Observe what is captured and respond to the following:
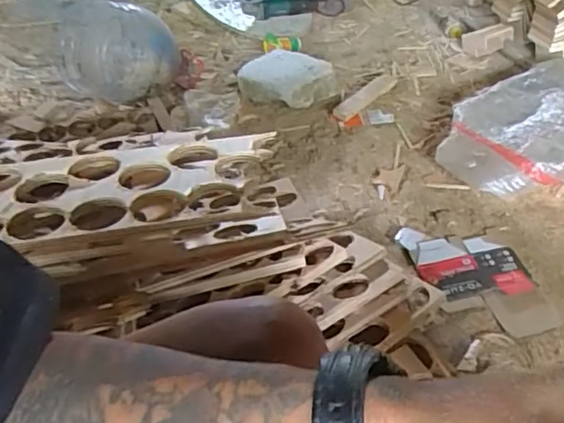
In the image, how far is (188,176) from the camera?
68.3 centimetres

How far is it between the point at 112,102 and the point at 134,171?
1.01m

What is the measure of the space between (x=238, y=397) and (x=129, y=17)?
1.43 meters

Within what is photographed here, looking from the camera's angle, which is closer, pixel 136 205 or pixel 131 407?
pixel 131 407

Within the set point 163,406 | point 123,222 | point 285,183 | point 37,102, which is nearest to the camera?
point 163,406

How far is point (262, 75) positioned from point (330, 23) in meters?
0.56

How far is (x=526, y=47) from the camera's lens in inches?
66.54

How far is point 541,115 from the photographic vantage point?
130.4 centimetres

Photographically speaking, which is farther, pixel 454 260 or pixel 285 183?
pixel 285 183

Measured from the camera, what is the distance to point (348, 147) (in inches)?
54.73

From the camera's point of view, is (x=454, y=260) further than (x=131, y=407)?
Yes

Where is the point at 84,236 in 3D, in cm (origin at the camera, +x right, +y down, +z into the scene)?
(-19.9, 2.4, 61.8)

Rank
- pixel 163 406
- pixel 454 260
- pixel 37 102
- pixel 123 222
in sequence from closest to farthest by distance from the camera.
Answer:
1. pixel 163 406
2. pixel 123 222
3. pixel 454 260
4. pixel 37 102

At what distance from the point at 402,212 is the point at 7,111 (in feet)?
3.90

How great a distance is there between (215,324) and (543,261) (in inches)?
36.69

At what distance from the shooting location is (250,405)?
27.2 cm

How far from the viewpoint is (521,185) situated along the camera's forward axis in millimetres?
1202

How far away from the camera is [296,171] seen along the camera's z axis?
1346mm

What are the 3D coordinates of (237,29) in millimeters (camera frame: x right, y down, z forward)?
(-153, -625, 1979)

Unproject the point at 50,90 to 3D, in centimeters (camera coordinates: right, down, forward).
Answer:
(-67.5, -35.7, 175.8)

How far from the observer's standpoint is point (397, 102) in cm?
153.9

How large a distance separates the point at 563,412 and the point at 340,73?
1.56 m

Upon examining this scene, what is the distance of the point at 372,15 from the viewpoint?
2.03 metres
